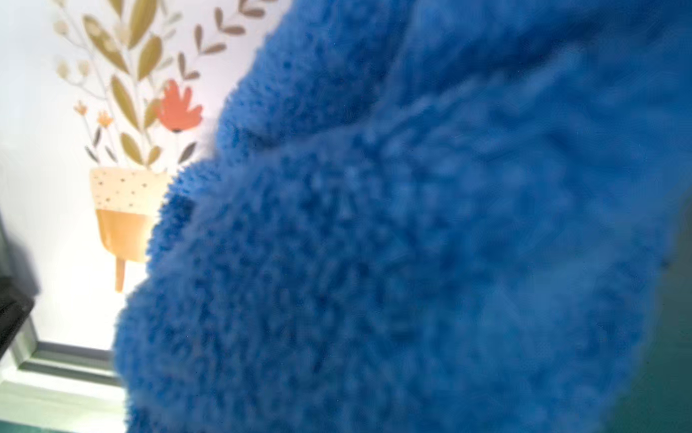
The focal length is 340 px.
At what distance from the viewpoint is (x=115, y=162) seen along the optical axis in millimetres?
86

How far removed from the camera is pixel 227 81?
3.22 inches

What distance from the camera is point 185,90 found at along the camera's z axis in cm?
8.2

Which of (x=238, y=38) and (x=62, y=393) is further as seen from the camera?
(x=62, y=393)

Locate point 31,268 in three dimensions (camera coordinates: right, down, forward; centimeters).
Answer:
(-10.7, 1.6, 9.7)

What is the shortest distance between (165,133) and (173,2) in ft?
0.093

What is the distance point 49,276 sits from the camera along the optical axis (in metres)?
0.099

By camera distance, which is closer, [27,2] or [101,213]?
[27,2]

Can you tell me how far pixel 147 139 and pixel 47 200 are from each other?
0.131ft

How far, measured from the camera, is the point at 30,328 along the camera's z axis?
10.5 centimetres

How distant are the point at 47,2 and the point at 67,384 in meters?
0.120

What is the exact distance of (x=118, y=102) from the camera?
81 millimetres

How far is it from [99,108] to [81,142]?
0.011 meters

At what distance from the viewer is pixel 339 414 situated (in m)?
0.049

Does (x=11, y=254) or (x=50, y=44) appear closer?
(x=50, y=44)

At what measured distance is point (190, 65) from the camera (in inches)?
3.15

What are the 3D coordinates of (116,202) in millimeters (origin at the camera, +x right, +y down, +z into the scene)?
(-68, -4, 91)
